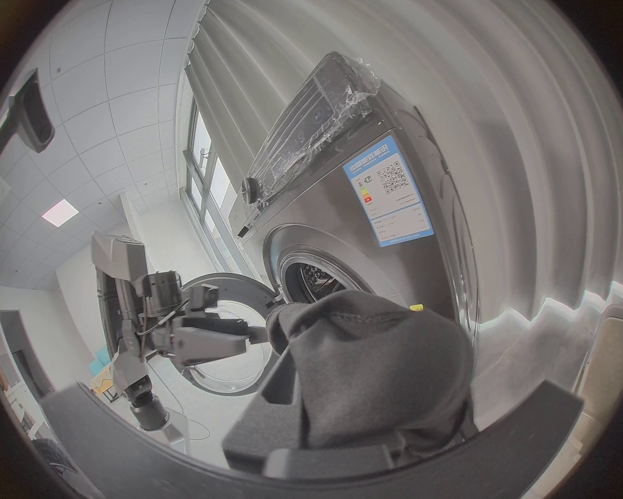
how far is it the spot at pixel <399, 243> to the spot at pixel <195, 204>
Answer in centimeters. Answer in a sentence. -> Taking depth into account, the spot at pixel <399, 243> and the spot at pixel <195, 204> are 414.5 cm apart.
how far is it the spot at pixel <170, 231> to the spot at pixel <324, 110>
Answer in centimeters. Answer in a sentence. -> Taking depth into account, the spot at pixel <170, 231> and the spot at pixel <324, 110> are 411.2 cm apart.
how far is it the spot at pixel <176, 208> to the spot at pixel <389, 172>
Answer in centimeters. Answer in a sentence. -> Taking depth into account, the spot at pixel <176, 208> and the spot at pixel <389, 172> are 433.8 cm apart.
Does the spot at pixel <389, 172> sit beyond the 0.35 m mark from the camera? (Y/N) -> N
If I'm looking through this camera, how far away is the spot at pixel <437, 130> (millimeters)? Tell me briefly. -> The depth of the spot at pixel <437, 130> is 344 mm.
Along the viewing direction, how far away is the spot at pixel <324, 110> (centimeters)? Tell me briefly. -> The spot at pixel <324, 110> sits 15.8 cm from the camera.
